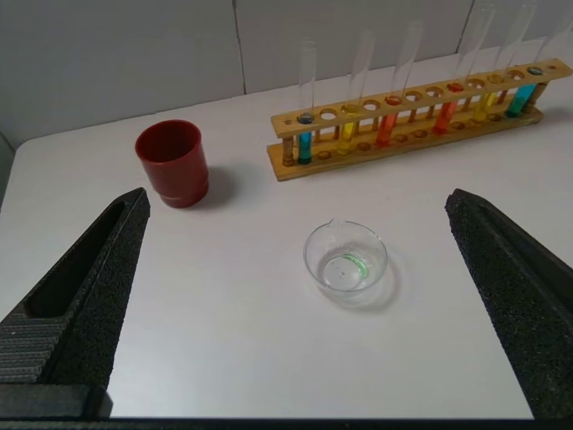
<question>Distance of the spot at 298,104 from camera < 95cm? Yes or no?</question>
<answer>yes</answer>
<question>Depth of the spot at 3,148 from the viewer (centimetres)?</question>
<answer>Around 62.6cm.</answer>
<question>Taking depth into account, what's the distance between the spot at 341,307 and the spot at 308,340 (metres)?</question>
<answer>Somewhere around 0.051m.</answer>
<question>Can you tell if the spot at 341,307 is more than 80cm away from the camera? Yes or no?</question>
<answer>no</answer>
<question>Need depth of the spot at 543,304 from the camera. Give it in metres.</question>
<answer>Looks like 0.084m.</answer>
